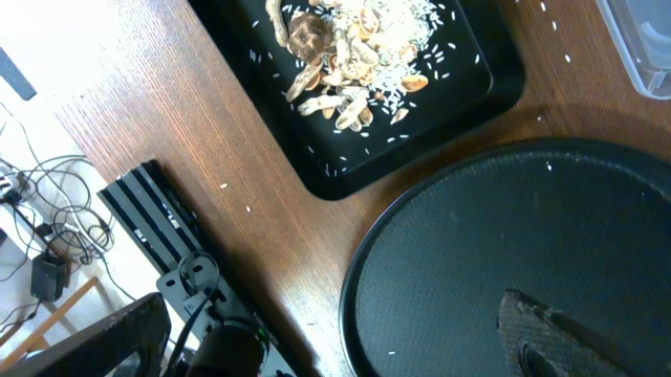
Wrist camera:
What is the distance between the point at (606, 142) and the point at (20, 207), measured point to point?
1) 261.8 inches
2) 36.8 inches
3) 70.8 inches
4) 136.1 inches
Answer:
3)
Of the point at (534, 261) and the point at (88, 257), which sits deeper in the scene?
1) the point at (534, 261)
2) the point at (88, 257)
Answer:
2)
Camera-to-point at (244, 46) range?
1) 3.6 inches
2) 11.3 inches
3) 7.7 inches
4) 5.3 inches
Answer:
2)
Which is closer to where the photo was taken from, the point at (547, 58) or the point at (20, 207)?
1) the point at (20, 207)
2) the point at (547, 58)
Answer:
2)
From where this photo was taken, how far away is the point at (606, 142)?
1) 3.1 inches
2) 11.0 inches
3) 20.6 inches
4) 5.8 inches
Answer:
2)
